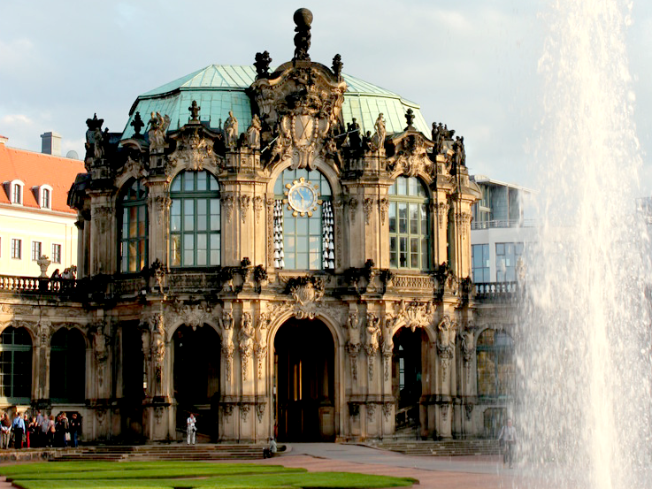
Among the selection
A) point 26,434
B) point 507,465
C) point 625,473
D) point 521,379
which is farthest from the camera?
point 521,379

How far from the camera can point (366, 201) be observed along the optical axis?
60.7 meters

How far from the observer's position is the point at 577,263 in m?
37.5

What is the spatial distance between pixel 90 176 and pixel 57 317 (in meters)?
6.79

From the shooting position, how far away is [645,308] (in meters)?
41.3

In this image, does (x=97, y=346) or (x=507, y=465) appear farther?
(x=97, y=346)

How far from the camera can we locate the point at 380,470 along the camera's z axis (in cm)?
4509

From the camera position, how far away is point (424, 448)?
5719 centimetres

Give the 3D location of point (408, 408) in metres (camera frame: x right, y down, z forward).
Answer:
(3.79, 7.54, 62.12)

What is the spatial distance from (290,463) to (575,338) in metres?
15.0

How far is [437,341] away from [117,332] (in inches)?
579

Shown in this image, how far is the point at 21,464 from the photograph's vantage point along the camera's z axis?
48.5 metres

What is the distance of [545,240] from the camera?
38219 mm

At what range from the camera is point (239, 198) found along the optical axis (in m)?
59.7

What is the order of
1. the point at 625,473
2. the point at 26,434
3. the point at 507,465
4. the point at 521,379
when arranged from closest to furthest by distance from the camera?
the point at 625,473 → the point at 507,465 → the point at 26,434 → the point at 521,379

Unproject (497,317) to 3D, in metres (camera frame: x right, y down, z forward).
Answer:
(8.17, 3.45, 64.19)

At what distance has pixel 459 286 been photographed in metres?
63.0

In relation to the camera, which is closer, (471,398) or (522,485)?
(522,485)

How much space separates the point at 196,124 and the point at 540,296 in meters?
21.9

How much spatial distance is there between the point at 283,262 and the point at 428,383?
28.6 feet

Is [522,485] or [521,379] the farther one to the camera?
[521,379]

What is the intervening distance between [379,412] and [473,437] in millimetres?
5493

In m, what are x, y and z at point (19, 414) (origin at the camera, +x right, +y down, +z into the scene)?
(-13.67, 7.59, 60.22)
